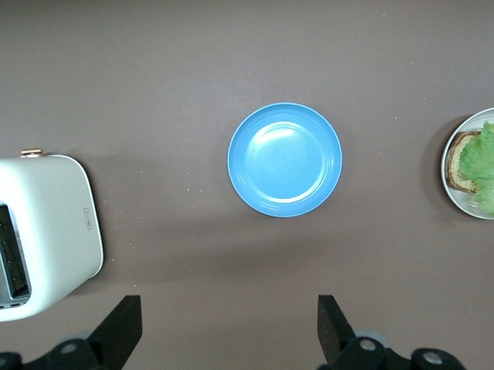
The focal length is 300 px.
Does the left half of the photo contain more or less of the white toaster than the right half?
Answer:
More.
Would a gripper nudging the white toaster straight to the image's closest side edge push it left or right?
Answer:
Left.
